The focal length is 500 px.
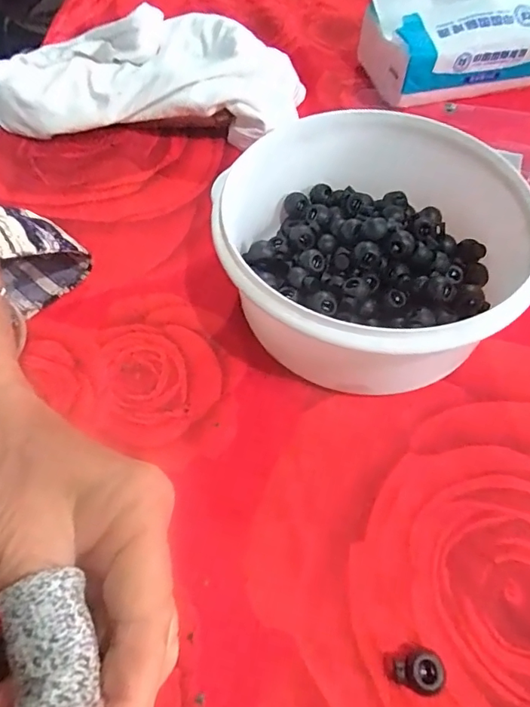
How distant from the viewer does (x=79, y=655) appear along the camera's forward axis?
0.146m

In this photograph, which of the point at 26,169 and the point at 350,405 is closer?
the point at 350,405

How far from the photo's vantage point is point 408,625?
21.6cm

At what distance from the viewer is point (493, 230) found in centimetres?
27.3

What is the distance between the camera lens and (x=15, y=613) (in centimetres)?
14.8

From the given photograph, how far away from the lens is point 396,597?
0.726 feet

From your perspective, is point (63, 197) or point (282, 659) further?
point (63, 197)

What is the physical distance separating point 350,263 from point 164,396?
0.128m

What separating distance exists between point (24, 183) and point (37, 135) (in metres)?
0.046

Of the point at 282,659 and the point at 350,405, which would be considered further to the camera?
the point at 350,405

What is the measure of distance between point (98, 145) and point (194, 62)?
0.097 metres

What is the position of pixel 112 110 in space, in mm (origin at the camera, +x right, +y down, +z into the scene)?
(-113, -181, 362)

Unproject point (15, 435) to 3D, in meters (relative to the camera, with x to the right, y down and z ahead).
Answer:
(-0.084, 0.027, 0.174)

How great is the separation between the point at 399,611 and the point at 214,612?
0.261ft

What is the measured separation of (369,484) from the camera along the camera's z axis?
0.809 feet

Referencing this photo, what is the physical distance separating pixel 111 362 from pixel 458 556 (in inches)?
7.96

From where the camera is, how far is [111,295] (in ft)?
1.013

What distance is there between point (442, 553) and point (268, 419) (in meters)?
0.104

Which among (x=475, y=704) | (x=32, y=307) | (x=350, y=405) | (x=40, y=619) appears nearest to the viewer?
(x=40, y=619)

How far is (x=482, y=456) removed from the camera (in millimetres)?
250

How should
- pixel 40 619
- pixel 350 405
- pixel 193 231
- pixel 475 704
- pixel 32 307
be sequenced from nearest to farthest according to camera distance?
pixel 40 619, pixel 475 704, pixel 350 405, pixel 32 307, pixel 193 231

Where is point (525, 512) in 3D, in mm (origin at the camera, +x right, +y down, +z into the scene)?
(123, 75, 234)

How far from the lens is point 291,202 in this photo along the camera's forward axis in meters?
0.310
